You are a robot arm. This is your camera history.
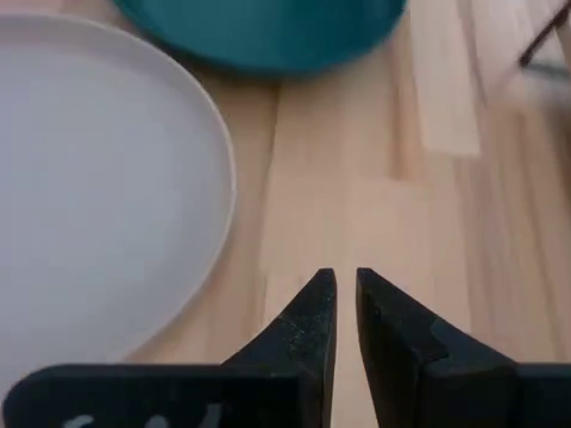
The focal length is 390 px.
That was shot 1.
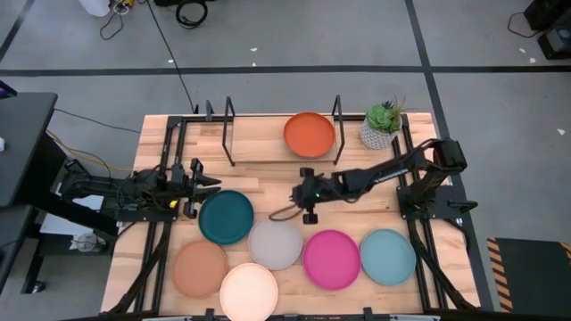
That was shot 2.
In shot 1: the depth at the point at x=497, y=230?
22.0 centimeters

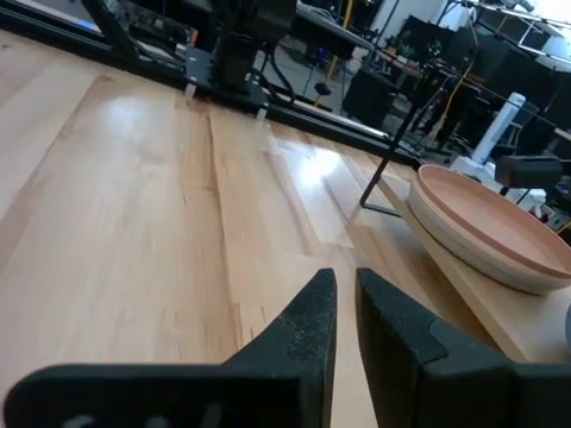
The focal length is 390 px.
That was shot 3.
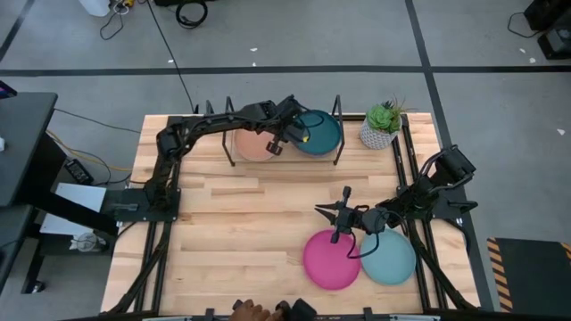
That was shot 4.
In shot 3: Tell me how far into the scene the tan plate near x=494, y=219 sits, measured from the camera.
43.3 centimeters

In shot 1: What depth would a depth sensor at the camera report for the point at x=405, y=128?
24.3 centimeters

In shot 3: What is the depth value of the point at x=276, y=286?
28.5 centimeters

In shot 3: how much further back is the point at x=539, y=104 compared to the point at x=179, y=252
335.8 centimeters

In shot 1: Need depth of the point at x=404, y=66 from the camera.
26.7 centimeters

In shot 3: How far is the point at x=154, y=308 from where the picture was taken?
22.8 centimeters

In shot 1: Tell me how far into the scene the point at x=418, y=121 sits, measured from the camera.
24.7 centimeters

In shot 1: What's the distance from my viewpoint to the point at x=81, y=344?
16.5 centimeters

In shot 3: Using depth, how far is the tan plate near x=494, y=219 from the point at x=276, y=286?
29.4 centimeters

